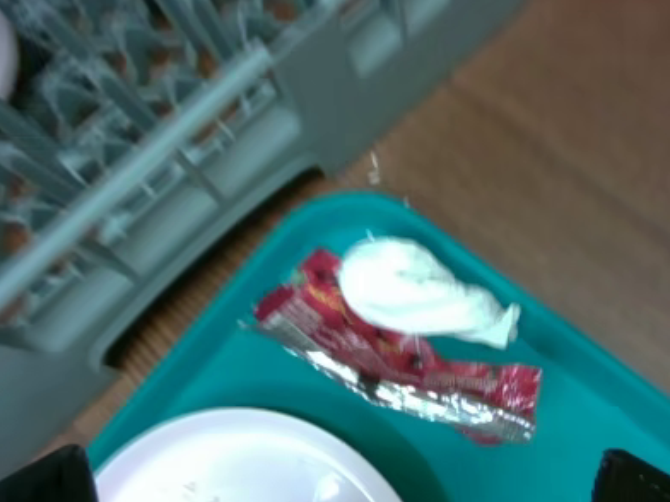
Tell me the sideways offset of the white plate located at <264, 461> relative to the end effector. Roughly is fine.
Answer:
Relative to the jaws, the side-to-side position of the white plate is 36 millimetres to the left.
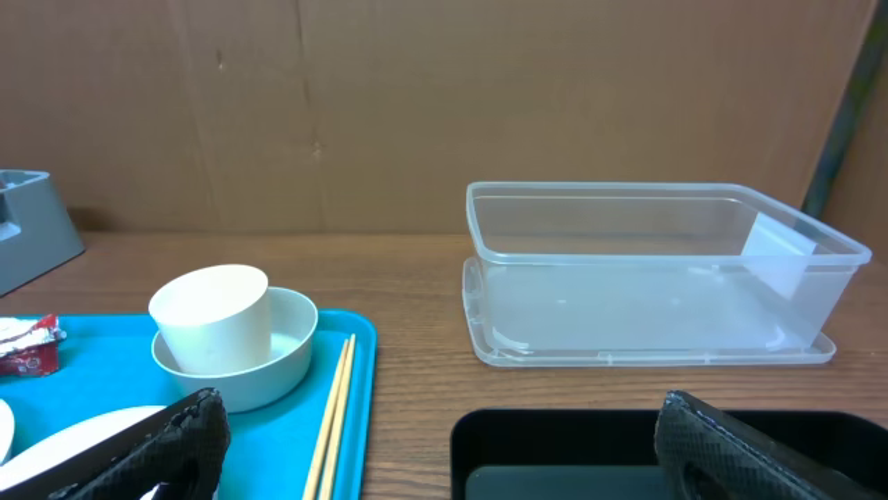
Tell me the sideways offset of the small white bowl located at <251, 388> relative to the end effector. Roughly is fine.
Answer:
Relative to the jaws, the side-to-side position of the small white bowl located at <251, 388> is 136 millimetres to the left.
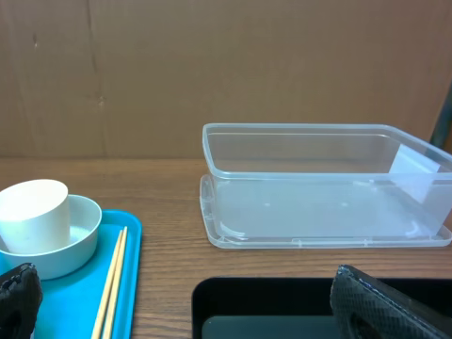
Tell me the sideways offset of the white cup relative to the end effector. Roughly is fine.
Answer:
Relative to the jaws, the side-to-side position of the white cup is 163 millimetres to the left.
